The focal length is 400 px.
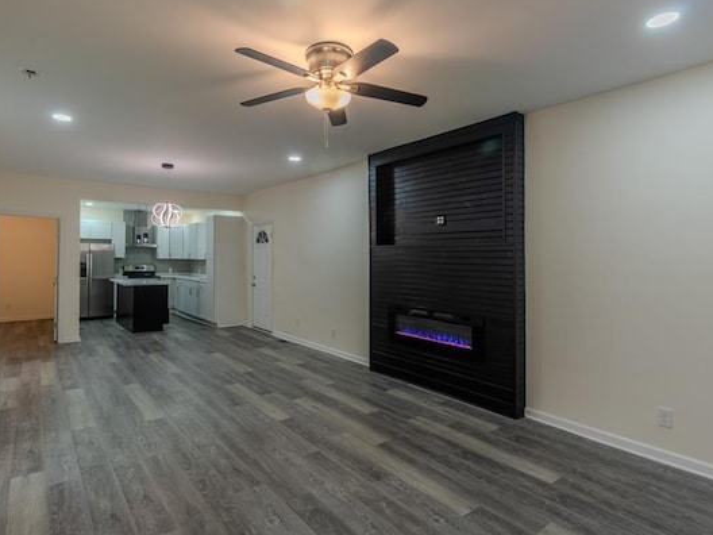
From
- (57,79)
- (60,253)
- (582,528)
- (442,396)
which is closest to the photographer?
(582,528)

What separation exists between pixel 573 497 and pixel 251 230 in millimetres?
6846

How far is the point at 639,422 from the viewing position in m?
3.09

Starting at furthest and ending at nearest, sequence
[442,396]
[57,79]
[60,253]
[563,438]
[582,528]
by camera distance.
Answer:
[60,253]
[442,396]
[563,438]
[57,79]
[582,528]

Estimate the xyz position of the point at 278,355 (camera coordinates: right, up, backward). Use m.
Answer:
(-1.13, -1.27, -5.80)

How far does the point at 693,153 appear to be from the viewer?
2846mm

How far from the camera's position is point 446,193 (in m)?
4.24

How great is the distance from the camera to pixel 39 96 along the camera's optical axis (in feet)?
10.2

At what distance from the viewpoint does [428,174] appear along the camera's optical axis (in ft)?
14.6

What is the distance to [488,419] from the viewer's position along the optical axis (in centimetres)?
364

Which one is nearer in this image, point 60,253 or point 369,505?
point 369,505

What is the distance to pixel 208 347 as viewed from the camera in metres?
6.21

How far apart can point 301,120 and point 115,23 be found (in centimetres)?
182

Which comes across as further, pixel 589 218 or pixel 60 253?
pixel 60 253

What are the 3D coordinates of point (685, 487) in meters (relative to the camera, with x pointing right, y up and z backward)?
(2.06, -1.38, -2.66)

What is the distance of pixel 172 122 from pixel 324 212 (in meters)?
2.74

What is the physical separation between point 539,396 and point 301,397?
223cm

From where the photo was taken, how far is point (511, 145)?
368 cm

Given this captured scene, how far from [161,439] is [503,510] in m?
2.49

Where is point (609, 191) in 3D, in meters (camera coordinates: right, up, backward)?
(1.98, 0.60, -3.24)

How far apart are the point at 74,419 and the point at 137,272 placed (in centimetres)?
717

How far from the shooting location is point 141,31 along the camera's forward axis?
2242 mm

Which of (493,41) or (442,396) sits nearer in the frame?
(493,41)
